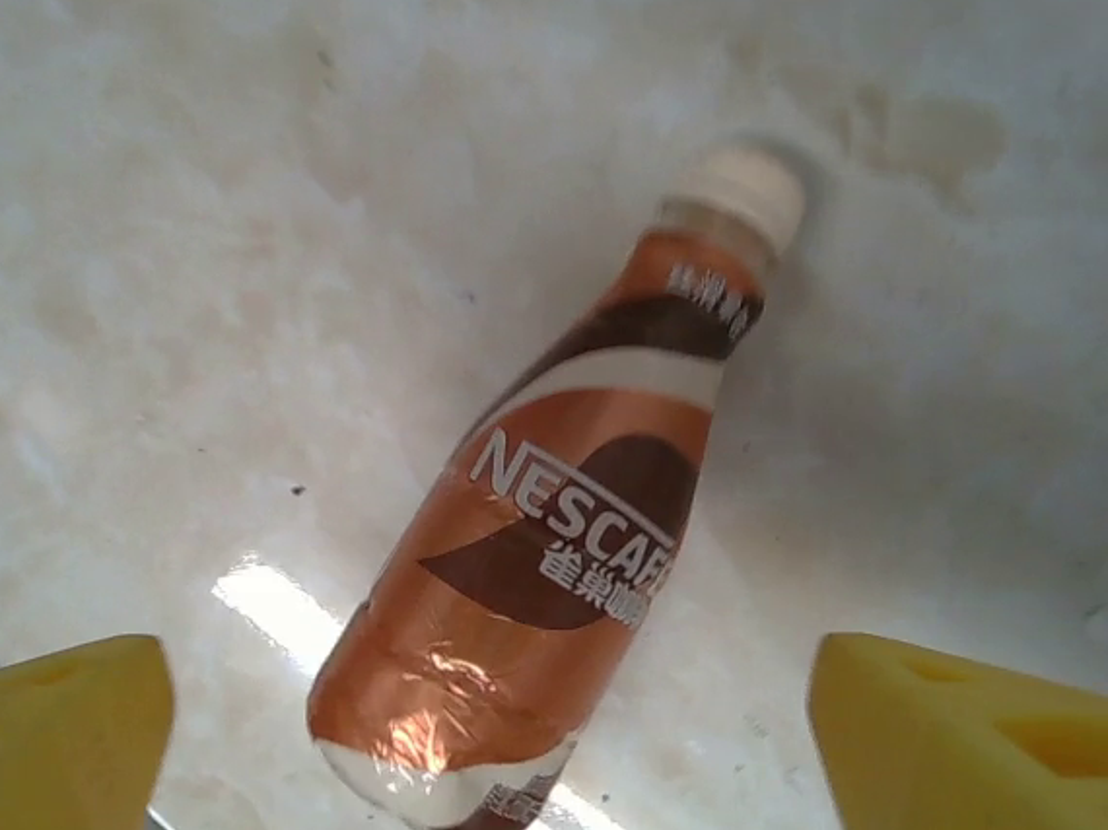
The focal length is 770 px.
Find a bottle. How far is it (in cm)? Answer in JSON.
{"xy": [461, 681], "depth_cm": 14.6}
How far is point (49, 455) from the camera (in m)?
0.237
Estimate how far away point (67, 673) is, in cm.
7.9
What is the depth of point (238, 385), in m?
0.228
